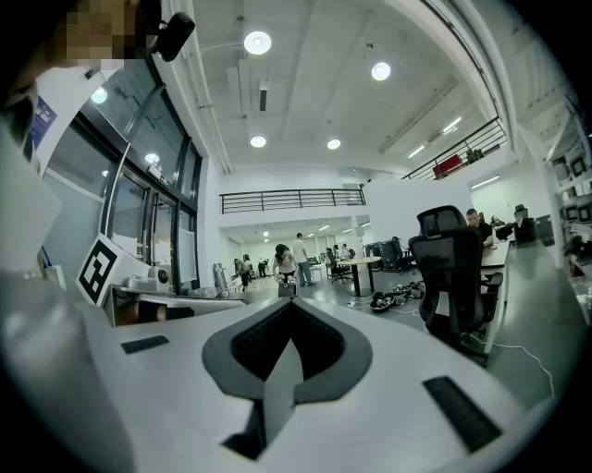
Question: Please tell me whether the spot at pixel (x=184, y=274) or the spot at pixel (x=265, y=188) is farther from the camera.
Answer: The spot at pixel (x=265, y=188).

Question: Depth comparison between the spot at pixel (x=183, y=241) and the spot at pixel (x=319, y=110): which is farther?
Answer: The spot at pixel (x=319, y=110).

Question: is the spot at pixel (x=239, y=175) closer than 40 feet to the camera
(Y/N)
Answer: Y.

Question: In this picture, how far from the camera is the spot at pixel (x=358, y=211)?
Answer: About 19.6 feet.

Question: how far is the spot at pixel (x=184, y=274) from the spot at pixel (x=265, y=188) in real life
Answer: About 13.7 feet.

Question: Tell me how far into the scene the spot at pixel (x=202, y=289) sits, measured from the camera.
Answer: About 9.5 feet.

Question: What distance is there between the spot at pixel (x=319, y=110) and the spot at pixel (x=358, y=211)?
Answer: About 14.8 feet.

